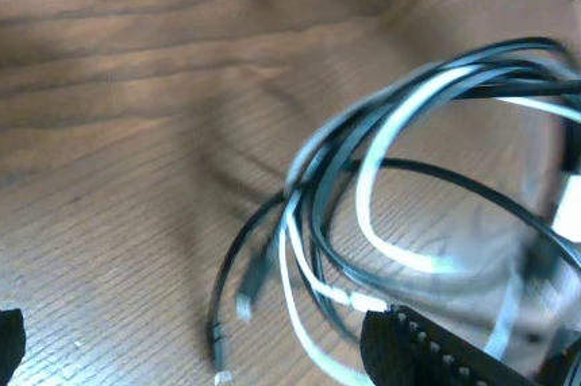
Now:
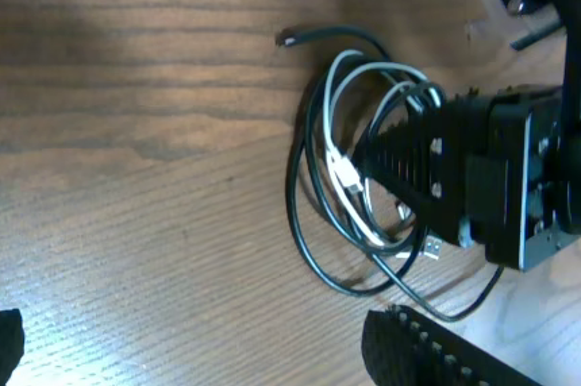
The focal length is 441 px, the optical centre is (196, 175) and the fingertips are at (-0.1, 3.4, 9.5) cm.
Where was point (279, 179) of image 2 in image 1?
[147, 185]
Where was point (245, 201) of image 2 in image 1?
[100, 222]
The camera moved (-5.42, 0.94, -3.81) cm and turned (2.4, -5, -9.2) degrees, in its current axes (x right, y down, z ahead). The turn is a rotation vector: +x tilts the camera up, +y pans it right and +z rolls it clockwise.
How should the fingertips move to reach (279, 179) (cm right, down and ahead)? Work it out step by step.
Same point in image 1: (147, 185)
Lens distortion: small
With the camera's turn undone = (147, 185) rotated by (-2.4, 5, 9.2) degrees = (183, 198)
Disparity in x = 183 - 279 = -96 px
Pixels from centre = 183 - 196 = -13 px
Depth = (focal length * move right - pixels from centre * move ahead) / disparity = (441 * (-5.42) - (-13) * (-3.81)) / (-96) = (-2390.22 - 49.53) / (-96) = -2439.75 / (-96) = 25.4 cm
Right of the camera = (x - centre x) * depth / focal length = (279 - 196) * 25.4 / 441 = 4.8 cm
Down from the camera = (y - centre y) * depth / focal length = (179 - 175) * 25.4 / 441 = 0.2 cm
From the fingertips = (right, down, depth) - fingertips = (4.8, 0.2, 25.4) - (-0.1, 3.4, 9.5) = (4.9, -3.2, 15.9) cm
Between the fingers? no
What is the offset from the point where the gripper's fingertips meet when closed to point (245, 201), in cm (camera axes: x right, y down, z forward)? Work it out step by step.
Same point in image 1: (100, 222)
Lens distortion: small
With the camera's turn undone = (100, 222) rotated by (-2.4, 5, 9.2) degrees = (132, 227)
Disparity in x = 132 - 245 = -113 px
Pixels from centre = 132 - 196 = -64 px
Depth = (focal length * move right - pixels from centre * move ahead) / disparity = (441 * (-5.42) - (-64) * (-3.81)) / (-113) = (-2390.22 - 243.84) / (-113) = -2634.06 / (-113) = 23.3 cm
Right of the camera = (x - centre x) * depth / focal length = (245 - 196) * 23.3 / 441 = 2.6 cm
Down from the camera = (y - centre y) * depth / focal length = (201 - 175) * 23.3 / 441 = 1.4 cm
From the fingertips = (right, down, depth) - fingertips = (2.6, 1.4, 23.3) - (-0.1, 3.4, 9.5) = (2.7, -2.0, 13.8) cm
Between the fingers? no
